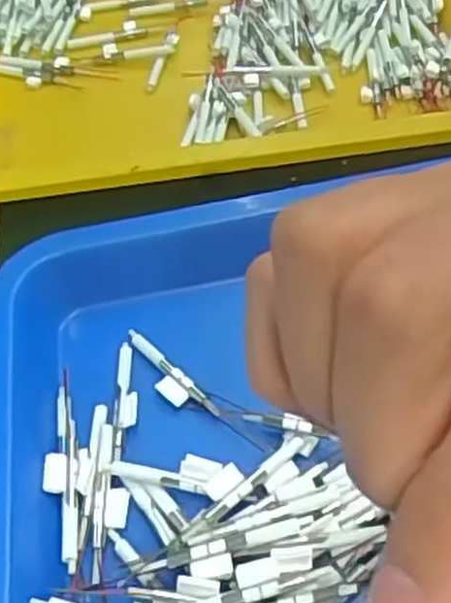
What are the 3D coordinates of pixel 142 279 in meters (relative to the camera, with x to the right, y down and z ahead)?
(-0.038, -0.010, 0.354)

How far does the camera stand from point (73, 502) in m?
0.294

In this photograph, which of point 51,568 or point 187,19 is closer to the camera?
point 51,568

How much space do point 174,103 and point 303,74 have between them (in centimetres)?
7.5

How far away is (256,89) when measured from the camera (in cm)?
42.9

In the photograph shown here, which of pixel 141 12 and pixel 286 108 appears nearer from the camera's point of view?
pixel 286 108

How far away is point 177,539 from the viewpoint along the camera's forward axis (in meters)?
0.277

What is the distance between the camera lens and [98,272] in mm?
350

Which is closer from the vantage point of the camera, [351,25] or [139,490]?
[139,490]

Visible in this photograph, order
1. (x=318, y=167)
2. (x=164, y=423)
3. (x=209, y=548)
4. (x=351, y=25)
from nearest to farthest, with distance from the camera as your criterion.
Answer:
(x=209, y=548) → (x=164, y=423) → (x=318, y=167) → (x=351, y=25)

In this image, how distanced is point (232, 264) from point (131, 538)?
128mm

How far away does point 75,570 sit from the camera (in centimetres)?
28.1

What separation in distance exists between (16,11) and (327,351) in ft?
1.438

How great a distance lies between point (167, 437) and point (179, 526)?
0.119 ft

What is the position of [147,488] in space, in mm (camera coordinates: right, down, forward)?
(-29, 70, 295)

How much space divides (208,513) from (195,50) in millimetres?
290

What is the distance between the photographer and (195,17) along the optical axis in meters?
0.482

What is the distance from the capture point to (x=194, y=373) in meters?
0.327

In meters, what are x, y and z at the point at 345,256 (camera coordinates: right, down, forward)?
(0.018, -0.007, 0.112)

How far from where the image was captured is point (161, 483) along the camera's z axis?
29.5cm

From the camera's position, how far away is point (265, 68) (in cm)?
43.2

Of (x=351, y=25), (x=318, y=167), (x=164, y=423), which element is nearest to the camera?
(x=164, y=423)

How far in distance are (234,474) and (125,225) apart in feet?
0.407
